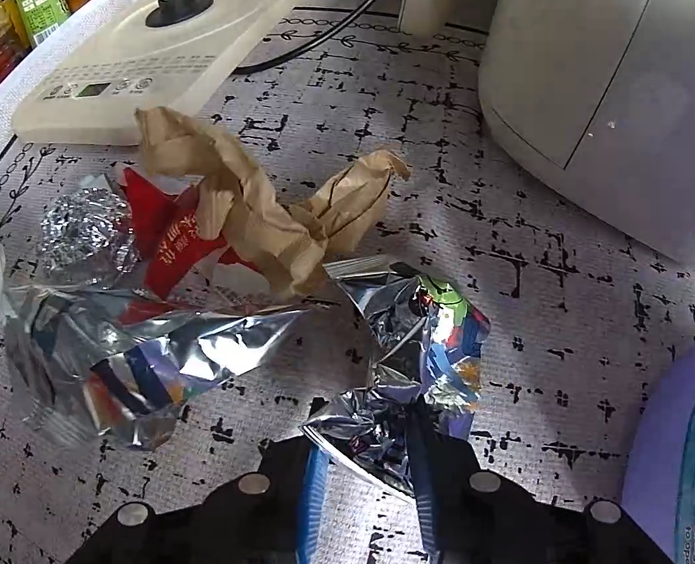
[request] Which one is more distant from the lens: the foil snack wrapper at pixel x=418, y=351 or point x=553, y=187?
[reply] point x=553, y=187
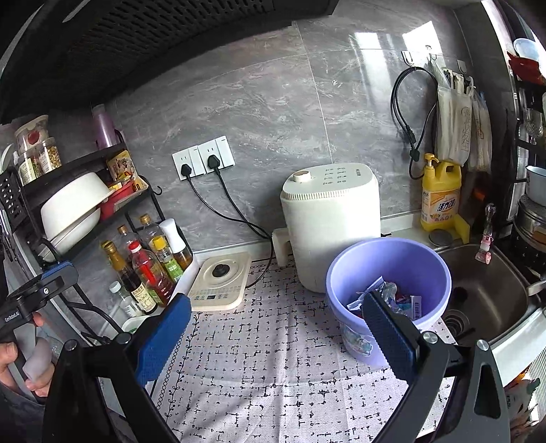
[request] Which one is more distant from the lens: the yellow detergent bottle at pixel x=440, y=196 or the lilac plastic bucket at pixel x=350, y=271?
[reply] yellow detergent bottle
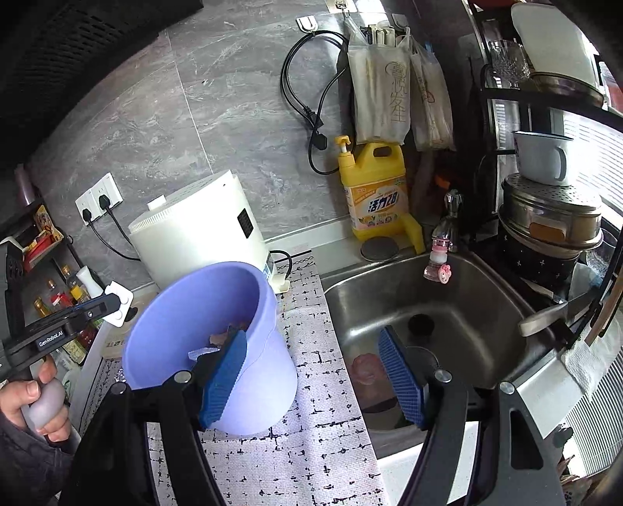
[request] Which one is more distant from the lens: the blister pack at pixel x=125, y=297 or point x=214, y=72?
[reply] point x=214, y=72
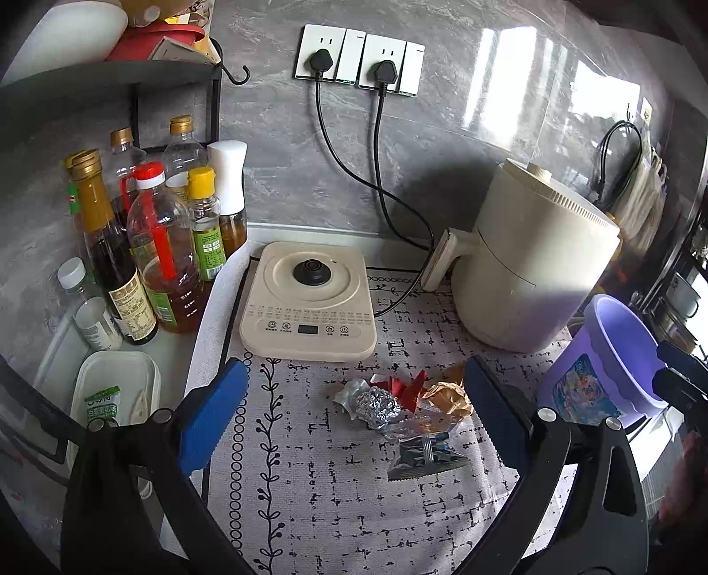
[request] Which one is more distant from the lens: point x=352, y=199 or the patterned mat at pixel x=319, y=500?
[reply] point x=352, y=199
